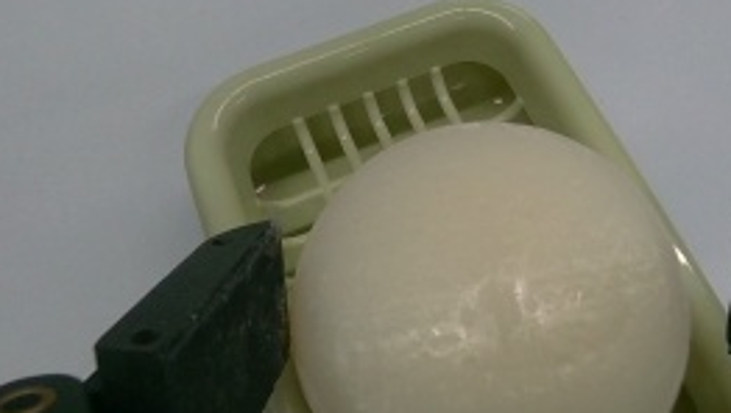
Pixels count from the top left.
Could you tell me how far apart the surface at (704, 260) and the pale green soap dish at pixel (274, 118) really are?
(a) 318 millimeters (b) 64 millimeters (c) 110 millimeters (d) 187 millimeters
c
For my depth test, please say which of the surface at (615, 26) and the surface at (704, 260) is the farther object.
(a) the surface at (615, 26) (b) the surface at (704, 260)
a
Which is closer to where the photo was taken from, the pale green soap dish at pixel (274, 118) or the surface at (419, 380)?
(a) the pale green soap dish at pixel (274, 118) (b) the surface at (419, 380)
b
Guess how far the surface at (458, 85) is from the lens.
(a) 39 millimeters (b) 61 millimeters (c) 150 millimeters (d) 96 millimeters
c
